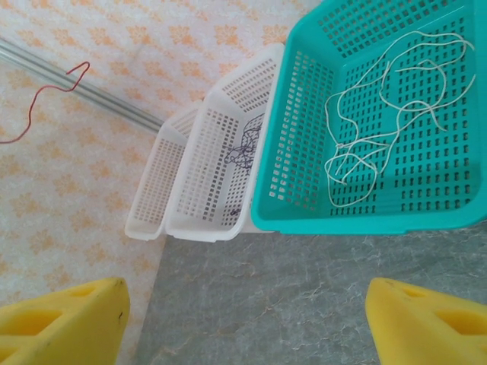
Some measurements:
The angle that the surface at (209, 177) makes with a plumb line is 13 degrees.
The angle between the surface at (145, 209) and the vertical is 9 degrees.
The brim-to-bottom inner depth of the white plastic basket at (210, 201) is 101 millimetres.
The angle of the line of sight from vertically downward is 57 degrees.
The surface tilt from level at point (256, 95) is 74 degrees.
